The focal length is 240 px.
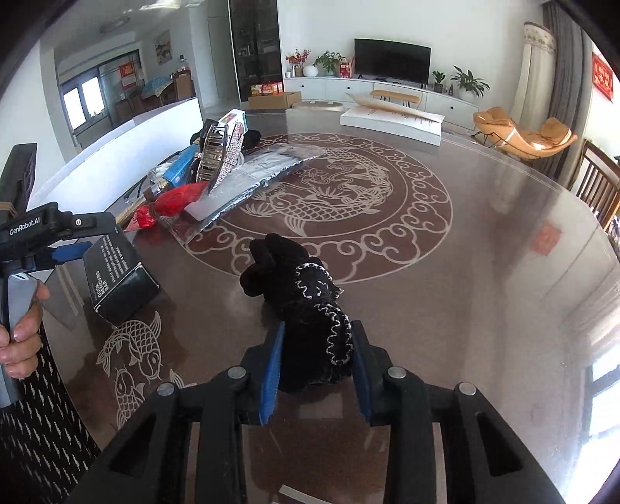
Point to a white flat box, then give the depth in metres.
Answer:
(391, 119), 0.393 metres

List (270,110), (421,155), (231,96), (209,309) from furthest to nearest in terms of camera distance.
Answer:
(231,96)
(270,110)
(421,155)
(209,309)

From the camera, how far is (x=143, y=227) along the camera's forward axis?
8.92 inches

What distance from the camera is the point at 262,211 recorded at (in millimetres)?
240

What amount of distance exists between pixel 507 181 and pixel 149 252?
542 millimetres

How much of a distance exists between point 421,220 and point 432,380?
159 millimetres

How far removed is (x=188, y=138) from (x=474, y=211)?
53.8 cm

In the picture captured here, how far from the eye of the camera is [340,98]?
7.694 feet

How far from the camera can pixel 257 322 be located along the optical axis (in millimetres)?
159

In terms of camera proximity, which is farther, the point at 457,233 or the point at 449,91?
the point at 449,91

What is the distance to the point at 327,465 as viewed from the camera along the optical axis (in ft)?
0.321

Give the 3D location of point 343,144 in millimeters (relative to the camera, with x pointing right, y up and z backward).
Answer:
(48, 200, -355)

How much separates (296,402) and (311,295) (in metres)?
0.067

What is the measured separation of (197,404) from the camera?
0.203ft

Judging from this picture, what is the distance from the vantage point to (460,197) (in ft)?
0.834

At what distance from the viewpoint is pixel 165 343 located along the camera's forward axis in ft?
0.483

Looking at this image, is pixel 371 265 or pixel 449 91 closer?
pixel 371 265

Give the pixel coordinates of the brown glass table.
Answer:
(464,271)

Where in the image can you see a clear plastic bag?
[248,182]

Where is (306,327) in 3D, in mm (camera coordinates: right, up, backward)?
(-4, -28, -109)
